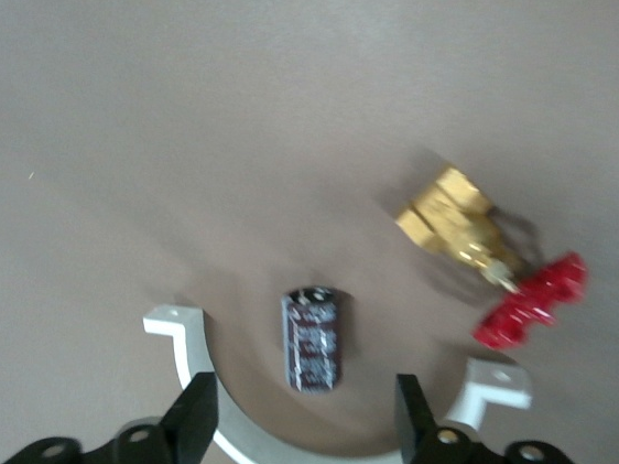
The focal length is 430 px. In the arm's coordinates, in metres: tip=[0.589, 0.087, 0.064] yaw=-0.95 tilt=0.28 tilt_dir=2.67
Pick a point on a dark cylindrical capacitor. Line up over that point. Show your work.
Dark cylindrical capacitor: at (310, 309)
Where the gripper would land: (334, 352)
Gap right in the image: about -0.011 m
Gap up in the image: about 0.023 m
Image right, in the arm's axes = (cos(yaw), sin(yaw)) = (cos(-0.95), sin(-0.95)) = (0.582, -0.813)
Image up, in the arm's axes = (-sin(yaw), cos(yaw)) = (0.813, 0.582)
Move = gap right * image right + gap up * image up = -0.011 * (0.582, -0.813) + 0.023 * (0.813, 0.582) = (0.012, 0.022) m
Goal = tip + move = (0.589, 0.087) + (0.012, 0.022) = (0.601, 0.109) m
Distance to move = sqrt(0.012^2 + 0.022^2) = 0.025 m
Lined up before the move (within 0.02 m)? 0.025 >= 0.02, so no
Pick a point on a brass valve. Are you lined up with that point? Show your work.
Brass valve: at (444, 220)
Where the gripper would land: (334, 352)
Gap right in the image: about 0.050 m
Gap up in the image: about 0.066 m
Image right, in the arm's axes = (cos(yaw), sin(yaw)) = (cos(-0.95), sin(-0.95)) = (0.582, -0.813)
Image up, in the arm's axes = (-sin(yaw), cos(yaw)) = (0.813, 0.582)
Move = gap right * image right + gap up * image up = 0.050 * (0.582, -0.813) + 0.066 * (0.813, 0.582) = (0.083, -0.002) m
Goal = tip + move = (0.589, 0.087) + (0.083, -0.002) = (0.672, 0.085) m
Distance to move = sqrt(0.083^2 + (-0.002)^2) = 0.083 m
Lined up (within 0.02 m)? 0.083 >= 0.02, so no
